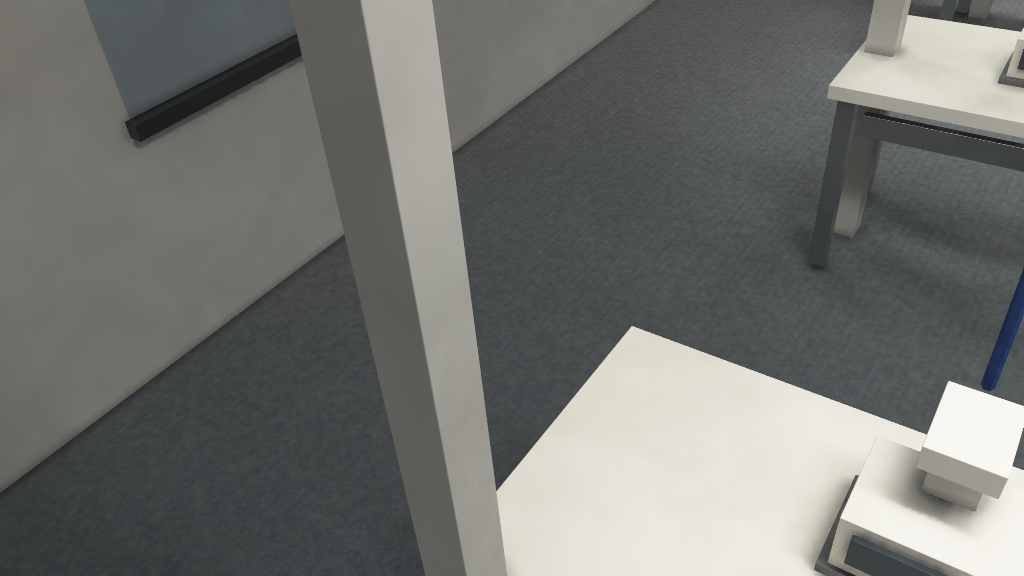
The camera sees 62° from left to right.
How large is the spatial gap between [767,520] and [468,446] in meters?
0.658

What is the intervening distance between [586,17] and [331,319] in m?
2.600

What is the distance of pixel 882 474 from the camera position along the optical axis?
1.446 meters

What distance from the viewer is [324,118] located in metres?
0.913

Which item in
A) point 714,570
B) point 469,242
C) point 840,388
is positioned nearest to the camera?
point 714,570

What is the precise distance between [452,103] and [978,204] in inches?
93.63

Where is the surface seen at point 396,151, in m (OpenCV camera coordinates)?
(-0.121, -0.143, 0.894)

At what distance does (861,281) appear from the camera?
10.744 feet

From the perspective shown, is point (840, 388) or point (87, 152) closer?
point (87, 152)

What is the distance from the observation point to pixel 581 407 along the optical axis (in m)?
1.819

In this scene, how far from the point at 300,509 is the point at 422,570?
45.8cm

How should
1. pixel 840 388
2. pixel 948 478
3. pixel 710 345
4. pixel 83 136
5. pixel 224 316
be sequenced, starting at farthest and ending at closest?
pixel 224 316
pixel 710 345
pixel 840 388
pixel 83 136
pixel 948 478

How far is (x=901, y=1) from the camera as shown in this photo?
2884mm

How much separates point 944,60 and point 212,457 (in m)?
2.826

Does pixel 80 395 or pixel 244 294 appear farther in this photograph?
pixel 244 294

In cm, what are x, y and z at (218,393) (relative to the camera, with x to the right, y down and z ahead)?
(-104.6, 37.6, 304.7)

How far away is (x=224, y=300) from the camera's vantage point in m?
3.305

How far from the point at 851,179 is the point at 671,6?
8.553 feet

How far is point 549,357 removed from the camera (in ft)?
10.074

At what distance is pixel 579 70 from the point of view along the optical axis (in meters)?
4.890

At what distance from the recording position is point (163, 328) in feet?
10.177

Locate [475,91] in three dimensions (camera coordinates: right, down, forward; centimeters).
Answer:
(-18.2, -97.9, 425.7)

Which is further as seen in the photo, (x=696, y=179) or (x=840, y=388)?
(x=696, y=179)
